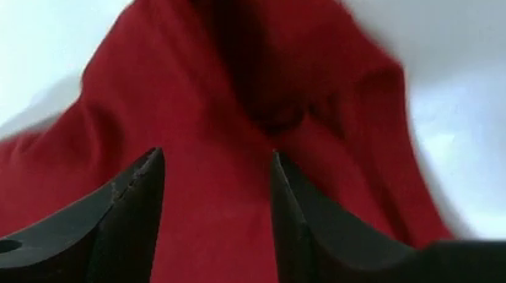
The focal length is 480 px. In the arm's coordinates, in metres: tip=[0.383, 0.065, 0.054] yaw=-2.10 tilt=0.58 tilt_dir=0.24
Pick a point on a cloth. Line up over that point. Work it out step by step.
Cloth: pixel (230, 65)
Going straight down, the gripper lands at: (244, 127)
Offset right in the image ≈ -0.009 m
Offset up in the image ≈ 0.019 m
Image right, in the arm's axes = (cos(yaw), sin(yaw)) = (cos(-2.10), sin(-2.10)) = (-0.505, -0.863)
Image up, in the arm's axes = (-sin(yaw), cos(yaw)) = (0.863, -0.505)
Move = offset right × image right + offset up × image up = -0.009 × (-0.505, -0.863) + 0.019 × (0.863, -0.505) = (0.021, -0.002) m
Goal = tip + move = (0.383, 0.065) + (0.021, -0.002) = (0.404, 0.063) m
Length of the move = √(0.021² + (-0.002)²) = 0.021 m
Lined up already (within 0.02 m)? 0.021 ≥ 0.02, so no
